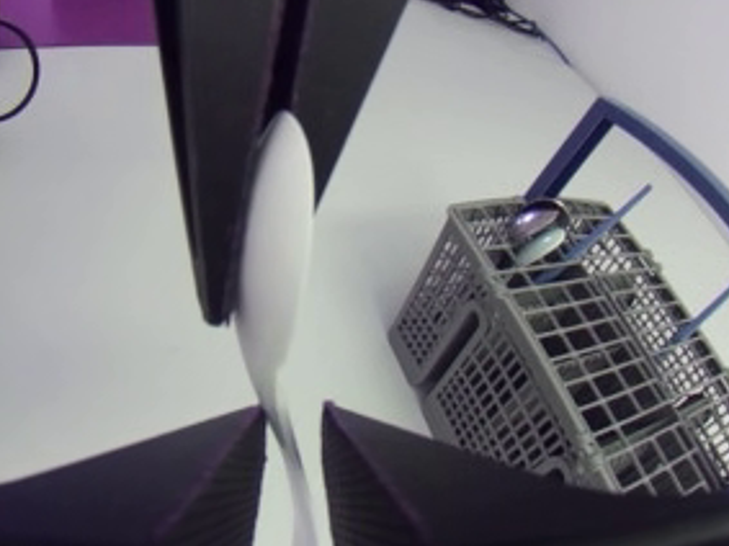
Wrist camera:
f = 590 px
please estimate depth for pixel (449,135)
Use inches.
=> 24.9 inches
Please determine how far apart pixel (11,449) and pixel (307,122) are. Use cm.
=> 28.9 centimeters
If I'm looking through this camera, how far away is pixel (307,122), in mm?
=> 83 millimeters
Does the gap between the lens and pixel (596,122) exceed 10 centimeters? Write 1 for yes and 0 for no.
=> 1
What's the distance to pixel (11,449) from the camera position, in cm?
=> 27.0 centimeters
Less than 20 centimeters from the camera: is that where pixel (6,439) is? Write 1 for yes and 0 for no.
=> 0
